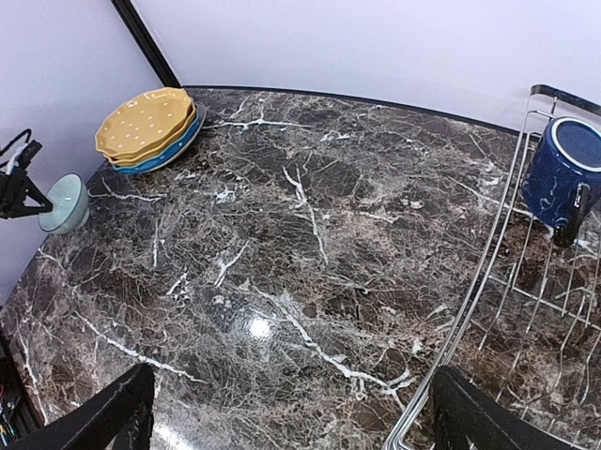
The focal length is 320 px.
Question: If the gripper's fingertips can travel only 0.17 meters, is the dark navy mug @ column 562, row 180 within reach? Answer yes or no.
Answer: no

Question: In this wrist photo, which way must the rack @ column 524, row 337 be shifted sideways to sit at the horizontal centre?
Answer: left

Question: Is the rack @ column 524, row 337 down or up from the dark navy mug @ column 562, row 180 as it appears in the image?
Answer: down

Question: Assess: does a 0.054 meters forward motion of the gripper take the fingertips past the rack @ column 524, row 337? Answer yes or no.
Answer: no

